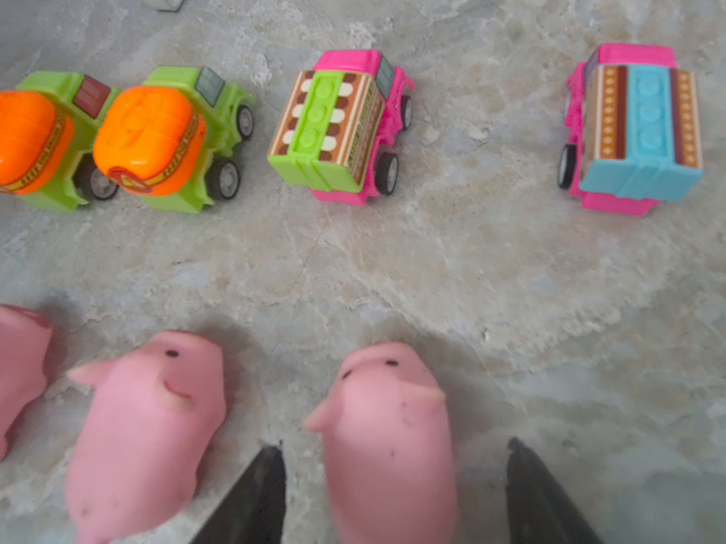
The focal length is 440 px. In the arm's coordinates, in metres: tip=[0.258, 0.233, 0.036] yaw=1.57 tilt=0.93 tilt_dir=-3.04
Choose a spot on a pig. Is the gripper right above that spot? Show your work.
Pig: pixel (384, 507)
Going straight down, the gripper lands at: (392, 471)
Offset right in the image ~ -0.002 m
Offset up in the image ~ -0.006 m
Image right, in the arm's axes = (cos(yaw), sin(yaw)) = (cos(1.57), sin(1.57)) = (0.001, 1.000)
Image up, in the arm's axes = (-sin(yaw), cos(yaw)) = (-1.000, 0.001)
Move = offset right * image right + offset up * image up = -0.002 * (0.001, 1.000) + (-0.006) * (-1.000, 0.001) = (0.006, -0.002) m
Goal = tip + move = (0.258, 0.233) + (0.006, -0.002) = (0.264, 0.231) m
Distance to move = sqrt(0.006**2 + (-0.002)**2) = 0.006 m
Lined up (within 0.02 m)? 0.006 < 0.02, so yes
